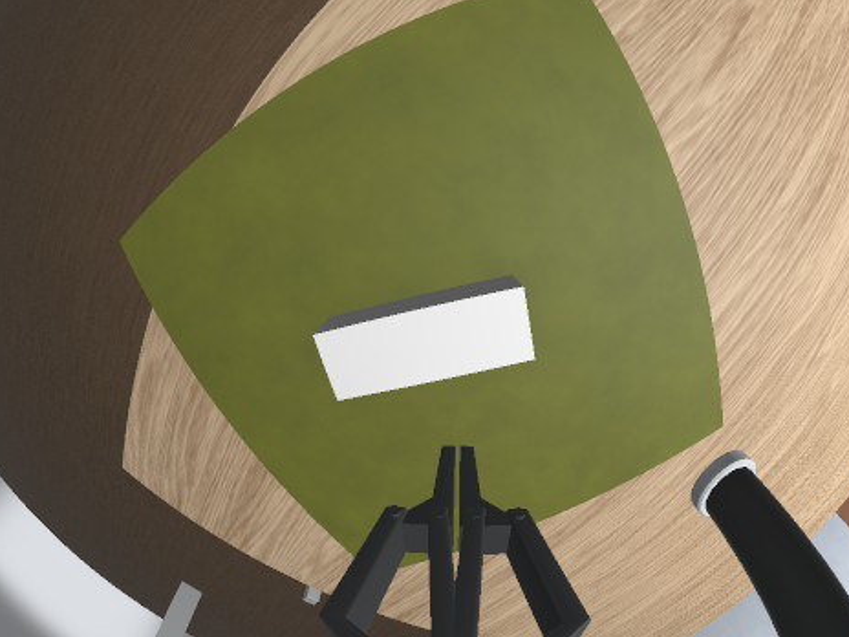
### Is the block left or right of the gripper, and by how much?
Around 2.0 cm to the left.

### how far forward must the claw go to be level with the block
Still 8.5 cm.

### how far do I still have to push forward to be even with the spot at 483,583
Estimated 12.5 cm.

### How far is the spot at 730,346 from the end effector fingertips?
Estimated at 29.1 cm.

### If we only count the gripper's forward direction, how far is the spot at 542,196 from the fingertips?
About 12.7 cm, forward only.

